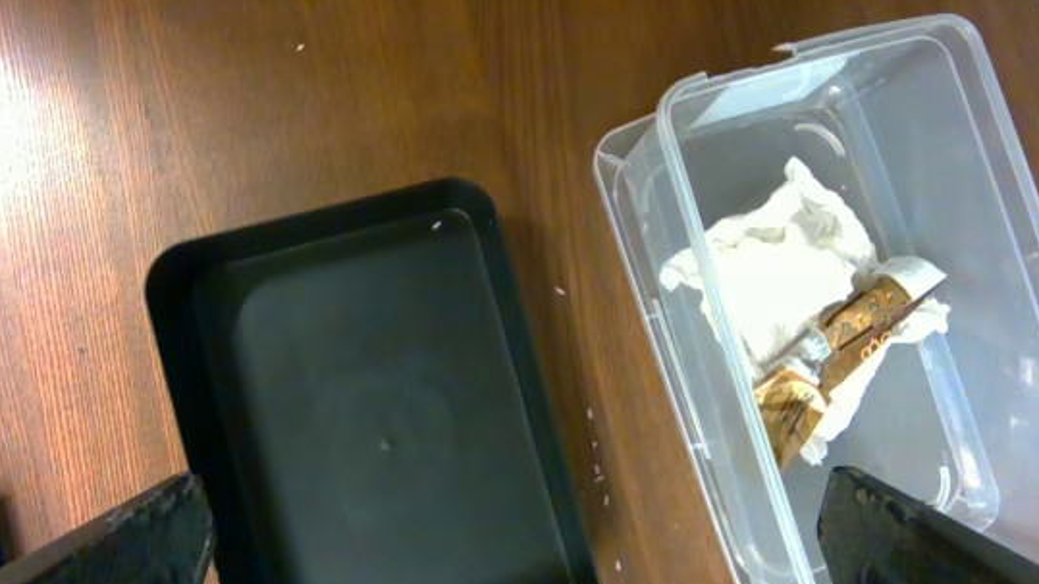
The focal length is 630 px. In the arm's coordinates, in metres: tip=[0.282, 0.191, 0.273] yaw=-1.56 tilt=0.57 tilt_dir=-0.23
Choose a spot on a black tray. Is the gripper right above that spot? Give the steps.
Black tray: at (363, 409)
Spot straight below the gripper: (449, 384)
Gap right in the image ≈ -0.049 m
Gap up in the image ≈ -0.015 m
Image right, in the arm's axes = (cos(yaw), sin(yaw)) = (cos(-1.56), sin(-1.56)) = (0.011, -1.000)
Image up, in the arm's axes = (-sin(yaw), cos(yaw)) = (1.000, 0.011)
Move = gap right × image right + gap up × image up = -0.049 × (0.011, -1.000) + (-0.015) × (1.000, 0.011) = (-0.016, 0.049) m
Target = tip + move = (0.282, 0.191) + (-0.016, 0.049) = (0.266, 0.240) m
Distance to move = √((-0.016)² + 0.049²) = 0.052 m
Lined up (within 0.02 m)? 0.052 ≥ 0.02, so no
